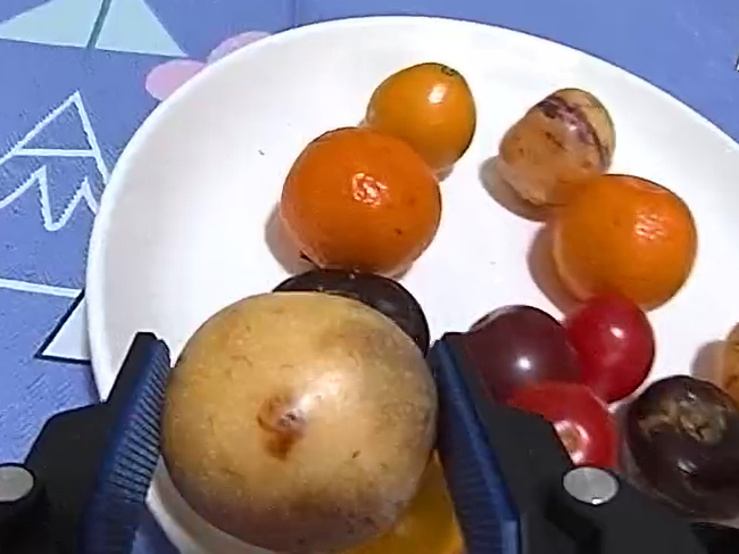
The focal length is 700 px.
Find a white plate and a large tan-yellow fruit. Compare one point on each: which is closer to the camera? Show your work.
White plate: pixel (183, 233), depth ~ 19.6 cm
Large tan-yellow fruit: pixel (297, 423), depth ~ 9.4 cm
Depths: 9.4 < 19.6
Closer to the camera: large tan-yellow fruit
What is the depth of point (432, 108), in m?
0.23
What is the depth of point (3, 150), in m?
0.23
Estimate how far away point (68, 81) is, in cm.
26.3
